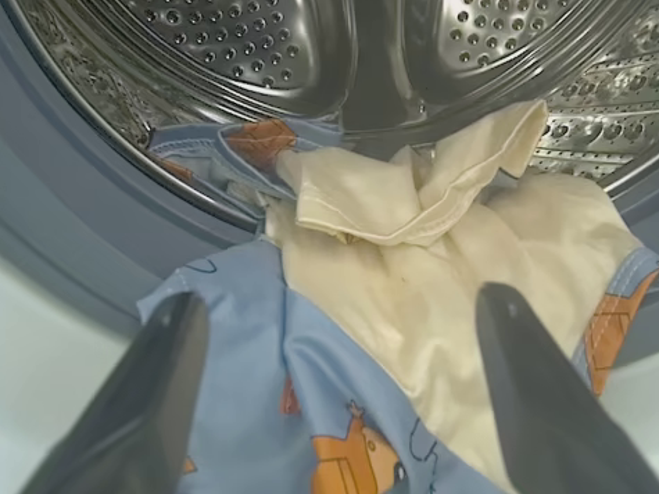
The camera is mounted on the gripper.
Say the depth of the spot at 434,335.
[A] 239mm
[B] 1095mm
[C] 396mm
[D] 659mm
A
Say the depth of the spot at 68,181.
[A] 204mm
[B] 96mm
A
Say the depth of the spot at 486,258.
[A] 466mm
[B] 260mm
B
